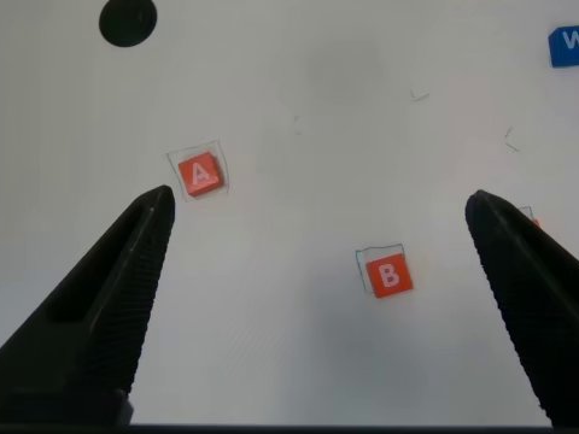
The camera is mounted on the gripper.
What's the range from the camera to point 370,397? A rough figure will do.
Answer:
31 centimetres
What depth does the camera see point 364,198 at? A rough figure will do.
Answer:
34 centimetres
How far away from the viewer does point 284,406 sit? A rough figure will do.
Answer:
32 centimetres
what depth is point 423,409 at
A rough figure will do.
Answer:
31 centimetres
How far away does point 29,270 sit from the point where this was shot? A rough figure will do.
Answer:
35 centimetres
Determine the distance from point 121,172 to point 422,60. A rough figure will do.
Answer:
29 centimetres
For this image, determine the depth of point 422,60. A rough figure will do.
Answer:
35 centimetres
